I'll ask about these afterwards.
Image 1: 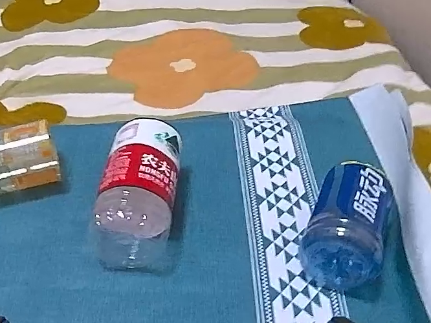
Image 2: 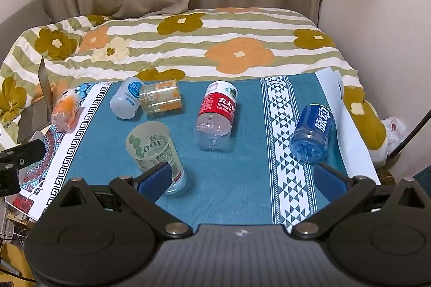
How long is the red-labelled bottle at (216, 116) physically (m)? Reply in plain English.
Maybe 0.131 m.

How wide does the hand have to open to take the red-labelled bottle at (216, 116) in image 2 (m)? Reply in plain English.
Best guess: 0.061 m.

